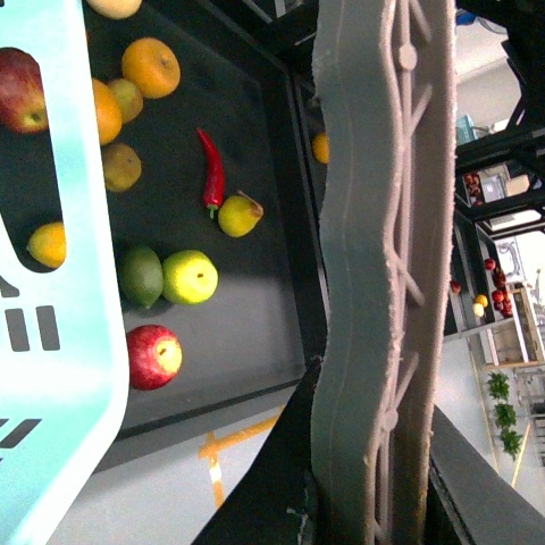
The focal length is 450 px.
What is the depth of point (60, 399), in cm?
22.5
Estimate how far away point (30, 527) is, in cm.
16.1
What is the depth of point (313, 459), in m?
0.065
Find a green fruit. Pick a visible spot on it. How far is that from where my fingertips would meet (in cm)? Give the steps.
Where the fingertips would meet: pixel (351, 373), depth ≈ 10.2 cm
Green fruit: pixel (143, 276), depth ≈ 58.1 cm
Forward = object depth − fingertip depth = 58.1 − 10.2 = 47.9 cm
Right of the fingertips ≈ -22.5 cm
Down from the fingertips ≈ -2.3 cm
Straight-line distance = √(forward² + right² + down²) = √(47.9² + (-22.5)² + (-2.3)²) = 53.0 cm
